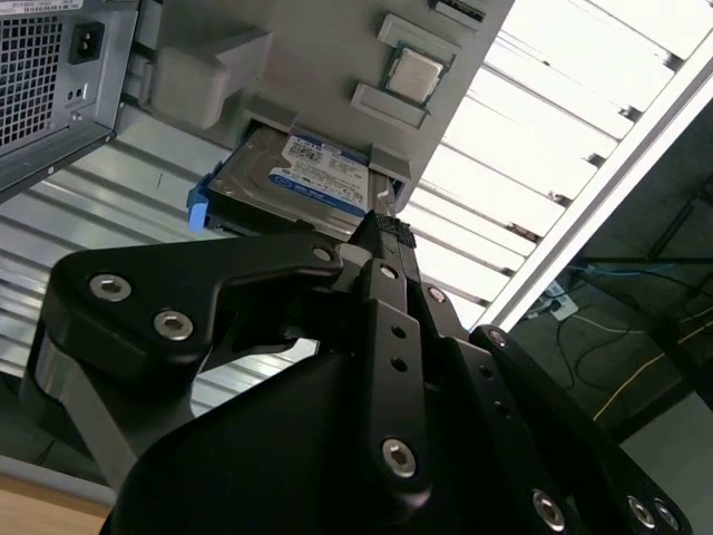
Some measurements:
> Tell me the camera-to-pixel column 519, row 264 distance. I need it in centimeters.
40.7cm.
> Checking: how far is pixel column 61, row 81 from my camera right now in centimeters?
27.9cm.
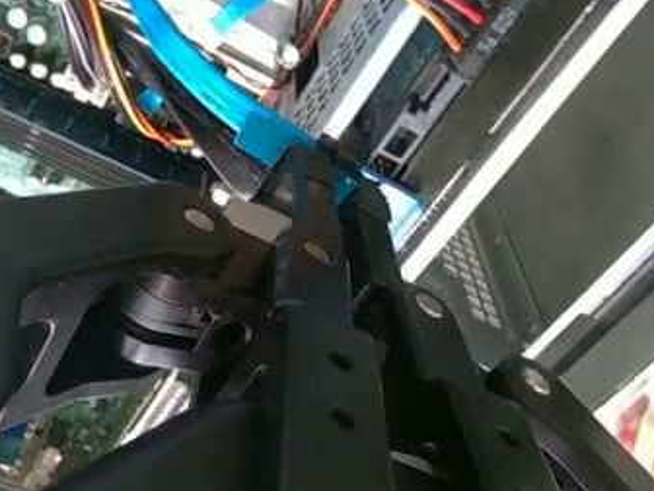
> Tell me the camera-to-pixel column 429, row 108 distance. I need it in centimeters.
18.9cm.
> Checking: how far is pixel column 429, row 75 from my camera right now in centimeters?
18.6cm.
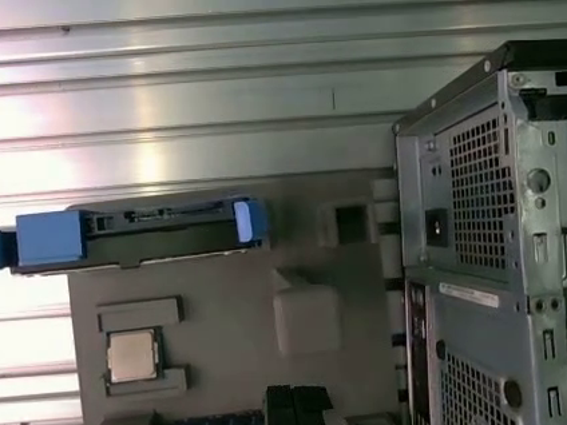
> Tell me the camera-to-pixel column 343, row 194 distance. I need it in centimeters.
37.8cm.
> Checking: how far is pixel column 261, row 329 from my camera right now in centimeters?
36.8cm.
